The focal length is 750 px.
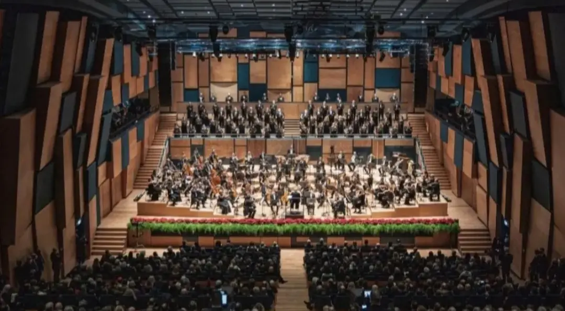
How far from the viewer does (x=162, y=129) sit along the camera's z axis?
105 feet

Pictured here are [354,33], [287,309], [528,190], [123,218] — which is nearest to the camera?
[287,309]

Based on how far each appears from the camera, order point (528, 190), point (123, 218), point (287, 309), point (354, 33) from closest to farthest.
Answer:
point (287, 309), point (528, 190), point (123, 218), point (354, 33)

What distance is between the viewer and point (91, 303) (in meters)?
14.4

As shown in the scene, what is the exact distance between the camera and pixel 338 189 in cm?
2475

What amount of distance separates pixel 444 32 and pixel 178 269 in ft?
53.7

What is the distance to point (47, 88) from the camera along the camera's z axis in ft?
58.2

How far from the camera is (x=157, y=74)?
3322 centimetres

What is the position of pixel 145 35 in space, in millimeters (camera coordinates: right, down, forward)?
(-5576, -4854, 30281)

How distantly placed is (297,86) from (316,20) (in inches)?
501

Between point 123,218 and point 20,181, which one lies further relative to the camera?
point 123,218

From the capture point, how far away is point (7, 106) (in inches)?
656

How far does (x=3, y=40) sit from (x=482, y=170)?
15282 millimetres

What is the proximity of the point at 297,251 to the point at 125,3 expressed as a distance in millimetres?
9134

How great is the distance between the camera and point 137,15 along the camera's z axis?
83.8ft

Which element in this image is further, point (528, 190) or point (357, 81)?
point (357, 81)

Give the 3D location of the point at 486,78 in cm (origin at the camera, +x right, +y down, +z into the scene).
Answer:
(600, -226, 2197)

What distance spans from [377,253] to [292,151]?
9608 millimetres

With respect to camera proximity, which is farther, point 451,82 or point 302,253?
point 451,82

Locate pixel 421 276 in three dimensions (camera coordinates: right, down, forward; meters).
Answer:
(3.12, 2.70, 16.67)

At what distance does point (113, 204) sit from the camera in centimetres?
2597

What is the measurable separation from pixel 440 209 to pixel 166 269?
10778mm

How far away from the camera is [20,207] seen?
55.9 ft
